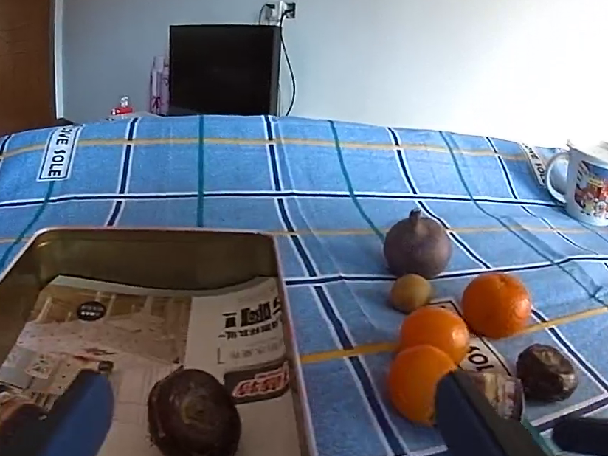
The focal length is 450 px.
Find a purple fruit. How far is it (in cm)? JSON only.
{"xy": [417, 246], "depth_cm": 30.3}
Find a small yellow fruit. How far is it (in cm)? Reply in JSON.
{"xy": [413, 289], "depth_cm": 27.9}
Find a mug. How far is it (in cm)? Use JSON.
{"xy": [598, 173], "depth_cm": 44.2}
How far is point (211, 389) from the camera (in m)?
0.175
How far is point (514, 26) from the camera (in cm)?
106.6
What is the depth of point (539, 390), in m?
0.201
